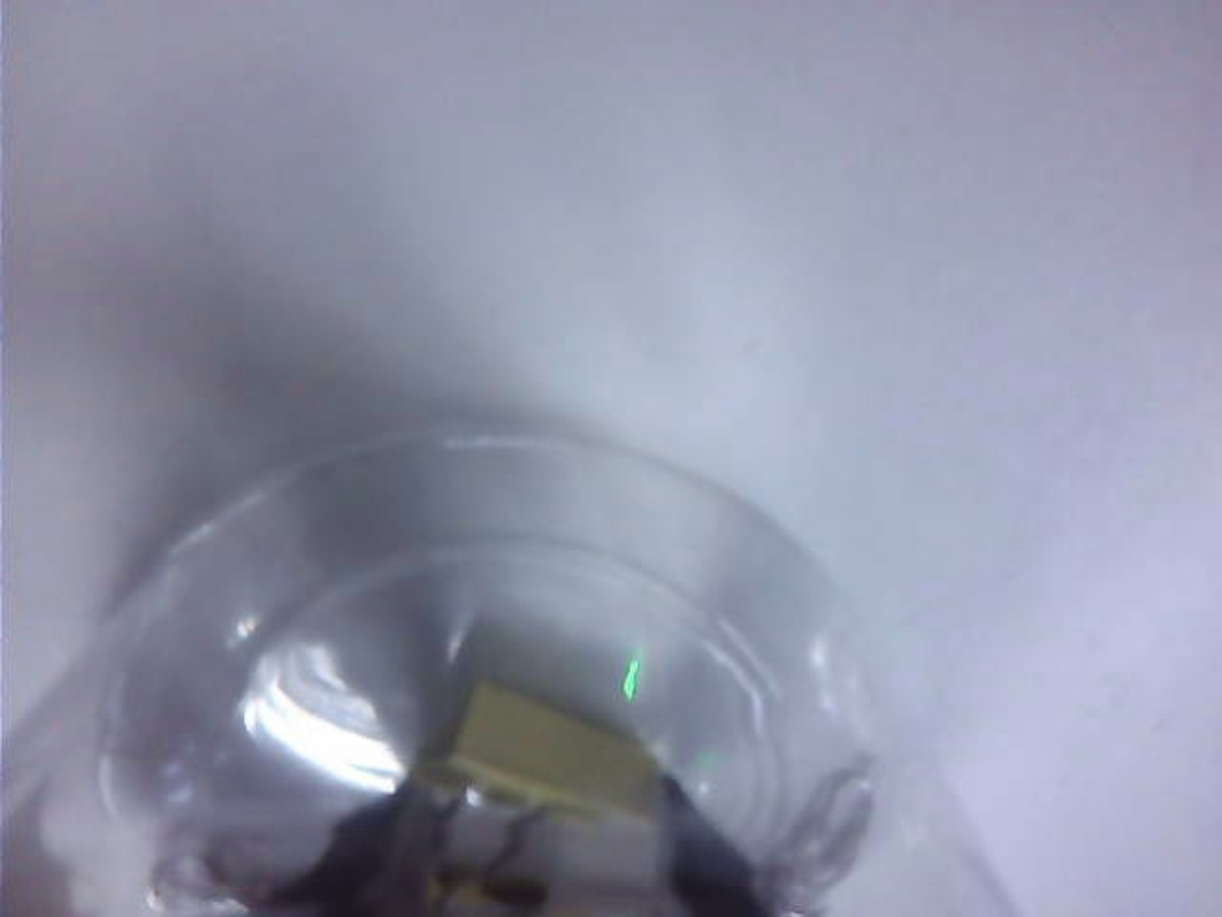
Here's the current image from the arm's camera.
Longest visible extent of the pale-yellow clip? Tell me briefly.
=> Measured along its longest side, the pale-yellow clip is about 26 millimeters.
